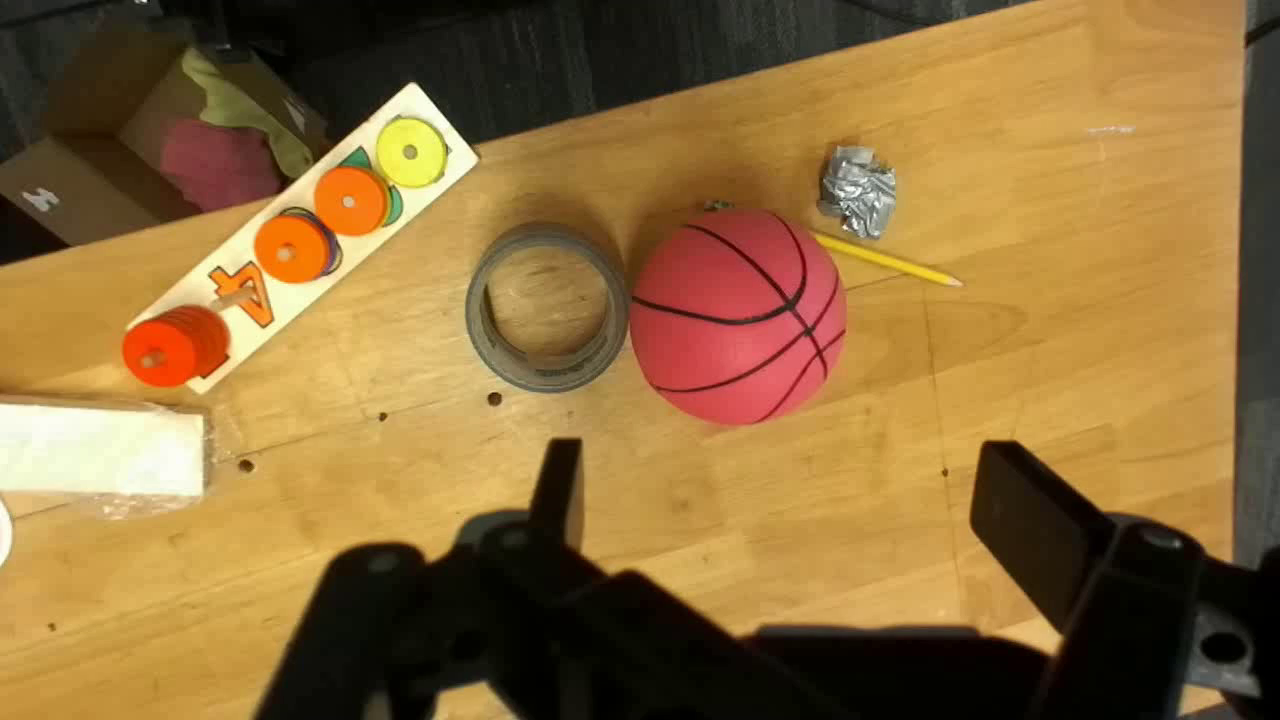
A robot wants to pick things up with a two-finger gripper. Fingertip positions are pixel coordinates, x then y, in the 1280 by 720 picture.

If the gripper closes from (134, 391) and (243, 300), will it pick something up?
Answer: Yes

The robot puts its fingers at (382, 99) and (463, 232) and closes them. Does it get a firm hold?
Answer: No

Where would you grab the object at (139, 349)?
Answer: [[268, 168], [361, 294]]

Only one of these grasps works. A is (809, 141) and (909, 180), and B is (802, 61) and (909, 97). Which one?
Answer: A

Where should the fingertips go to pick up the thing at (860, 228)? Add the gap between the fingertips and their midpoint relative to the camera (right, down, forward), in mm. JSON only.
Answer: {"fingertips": [[801, 156], [913, 190]], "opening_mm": 77, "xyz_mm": [132, -117, 449]}

